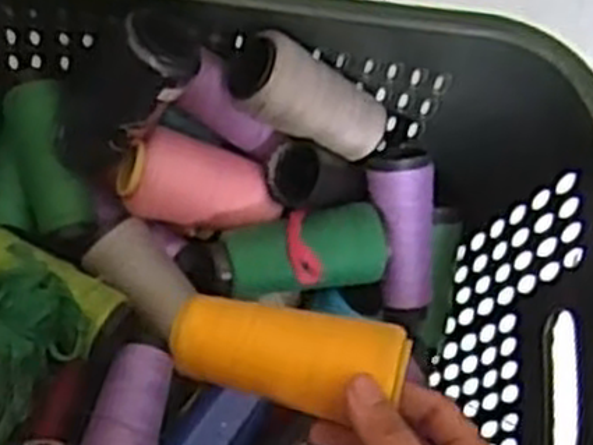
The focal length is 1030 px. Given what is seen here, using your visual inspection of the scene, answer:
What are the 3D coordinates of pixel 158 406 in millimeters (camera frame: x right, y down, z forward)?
(-82, 109, 601)

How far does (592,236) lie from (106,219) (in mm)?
302

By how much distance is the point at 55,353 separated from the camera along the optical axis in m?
0.59

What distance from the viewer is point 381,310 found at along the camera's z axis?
71.3cm

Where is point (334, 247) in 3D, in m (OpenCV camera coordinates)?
(0.023, 0.017, 0.666)

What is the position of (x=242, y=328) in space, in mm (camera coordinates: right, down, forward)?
(-26, 50, 478)

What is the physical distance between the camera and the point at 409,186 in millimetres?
685

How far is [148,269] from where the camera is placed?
0.65m

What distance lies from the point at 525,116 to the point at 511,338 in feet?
0.48

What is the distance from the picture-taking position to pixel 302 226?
66.3cm

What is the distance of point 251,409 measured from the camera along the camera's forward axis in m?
0.64

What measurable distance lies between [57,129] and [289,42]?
0.15 metres

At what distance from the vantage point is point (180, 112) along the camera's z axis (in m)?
0.68

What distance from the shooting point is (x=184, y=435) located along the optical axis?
0.63m

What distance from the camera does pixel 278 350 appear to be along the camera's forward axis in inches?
18.46
